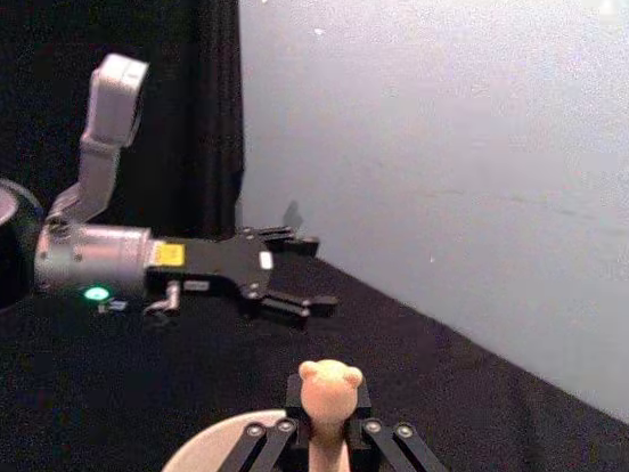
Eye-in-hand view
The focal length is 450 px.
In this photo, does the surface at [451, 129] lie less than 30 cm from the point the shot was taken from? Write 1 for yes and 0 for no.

0

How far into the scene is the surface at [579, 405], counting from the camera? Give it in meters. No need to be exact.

0.43 m

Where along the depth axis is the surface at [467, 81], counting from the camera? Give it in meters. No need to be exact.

0.52 m

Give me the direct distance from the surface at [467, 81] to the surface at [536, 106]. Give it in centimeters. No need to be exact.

9 cm

